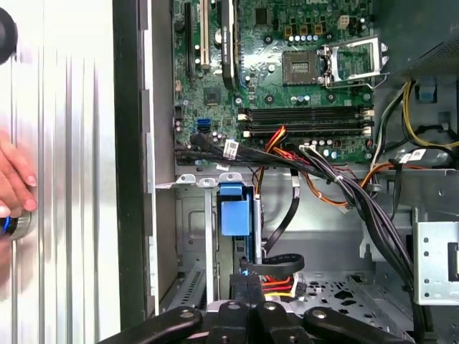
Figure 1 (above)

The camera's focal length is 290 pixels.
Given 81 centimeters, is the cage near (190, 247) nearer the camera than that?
Yes.
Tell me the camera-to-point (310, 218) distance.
36.7 centimeters.
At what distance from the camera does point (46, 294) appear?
39.0 centimeters.
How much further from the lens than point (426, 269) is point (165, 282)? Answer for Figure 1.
9.7 centimeters.
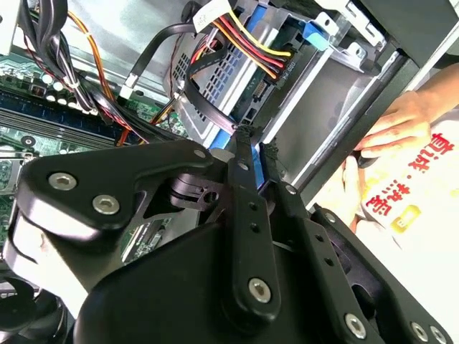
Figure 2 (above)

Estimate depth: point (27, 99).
24.7 centimeters.
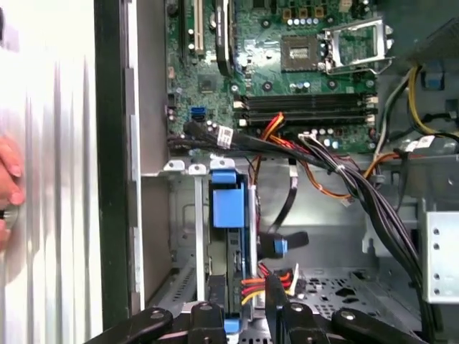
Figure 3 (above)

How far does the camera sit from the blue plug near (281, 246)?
15.3 centimeters.
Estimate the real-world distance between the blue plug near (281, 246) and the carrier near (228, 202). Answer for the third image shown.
5.7 centimeters.
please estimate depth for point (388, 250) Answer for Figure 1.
23.8 centimeters.
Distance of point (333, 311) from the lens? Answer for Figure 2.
6.5 centimeters.
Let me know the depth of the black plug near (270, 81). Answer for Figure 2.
17.6 centimeters.
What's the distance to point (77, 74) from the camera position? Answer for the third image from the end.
38.5 centimeters.
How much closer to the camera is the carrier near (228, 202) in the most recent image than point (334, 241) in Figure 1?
16.7 centimeters.
